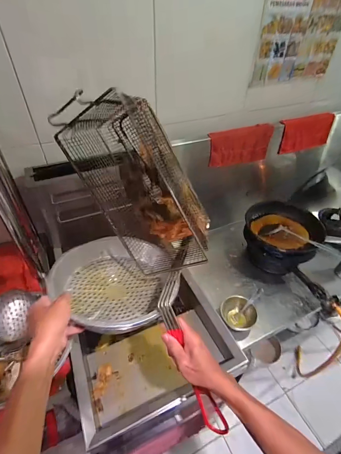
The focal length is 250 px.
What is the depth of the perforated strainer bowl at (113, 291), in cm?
55.2
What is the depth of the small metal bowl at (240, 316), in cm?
91.3
